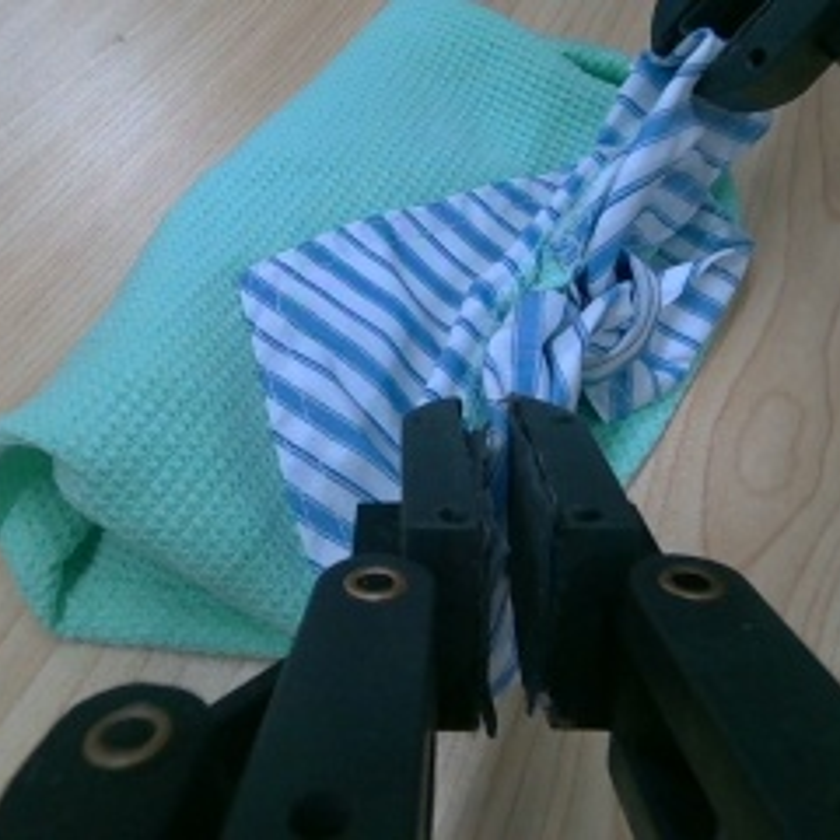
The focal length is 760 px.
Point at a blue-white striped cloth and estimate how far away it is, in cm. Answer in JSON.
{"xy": [544, 288], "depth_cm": 13.9}
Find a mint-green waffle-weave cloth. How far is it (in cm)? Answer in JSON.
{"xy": [120, 481], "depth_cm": 13.1}
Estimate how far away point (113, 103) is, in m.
0.22
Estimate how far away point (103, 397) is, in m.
0.13
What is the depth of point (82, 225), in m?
0.20
